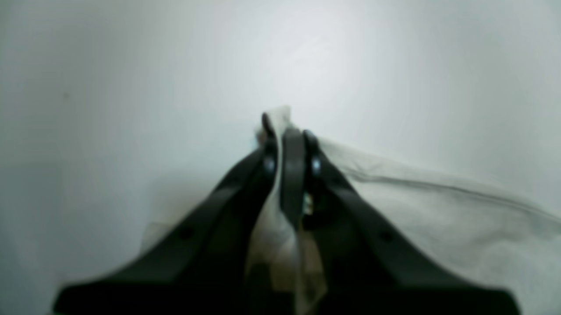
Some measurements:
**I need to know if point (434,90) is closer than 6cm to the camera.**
no

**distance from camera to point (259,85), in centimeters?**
11.6cm

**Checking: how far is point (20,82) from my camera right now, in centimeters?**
11.4cm

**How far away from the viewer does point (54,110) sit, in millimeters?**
115mm

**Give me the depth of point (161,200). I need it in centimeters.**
11.9cm

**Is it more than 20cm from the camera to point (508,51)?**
no

